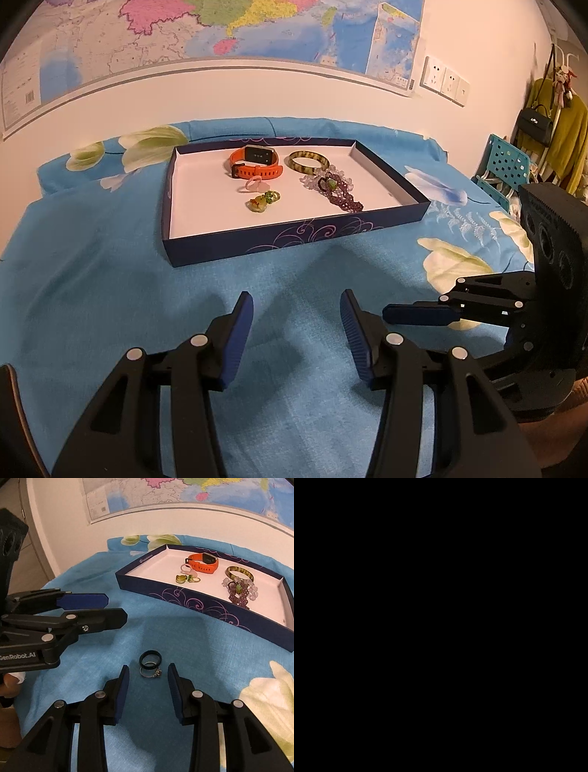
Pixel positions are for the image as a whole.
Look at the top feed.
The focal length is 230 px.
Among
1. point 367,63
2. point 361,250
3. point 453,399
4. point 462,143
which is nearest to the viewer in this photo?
point 453,399

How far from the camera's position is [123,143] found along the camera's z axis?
0.272 m

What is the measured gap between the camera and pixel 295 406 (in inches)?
4.35

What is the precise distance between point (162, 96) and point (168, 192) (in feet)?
0.699

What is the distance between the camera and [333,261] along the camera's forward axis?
0.662 feet

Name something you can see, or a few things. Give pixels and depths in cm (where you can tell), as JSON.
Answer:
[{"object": "dark blue tray", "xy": [294, 241], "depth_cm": 20.4}, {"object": "orange watch", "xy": [255, 161]}, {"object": "purple beaded bracelet", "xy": [340, 189]}, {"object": "green bangle", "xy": [307, 161]}, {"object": "pink ring", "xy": [252, 183]}, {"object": "teal chair", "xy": [505, 161]}]

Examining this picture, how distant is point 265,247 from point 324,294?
0.063 meters

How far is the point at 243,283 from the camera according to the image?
0.566 feet

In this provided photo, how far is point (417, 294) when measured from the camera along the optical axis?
0.605 ft

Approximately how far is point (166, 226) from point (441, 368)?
0.655ft

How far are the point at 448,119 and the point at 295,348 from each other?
74.2 cm

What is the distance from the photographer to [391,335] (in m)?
0.078

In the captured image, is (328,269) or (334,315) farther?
(328,269)

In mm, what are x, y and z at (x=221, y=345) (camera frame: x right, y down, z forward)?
(-27, 40, 76)

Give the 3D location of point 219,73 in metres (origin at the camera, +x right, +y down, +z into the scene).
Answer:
(-0.121, -0.264, 0.284)

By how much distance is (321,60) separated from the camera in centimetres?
31.9

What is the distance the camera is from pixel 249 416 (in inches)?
4.02

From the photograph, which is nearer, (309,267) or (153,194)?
(309,267)
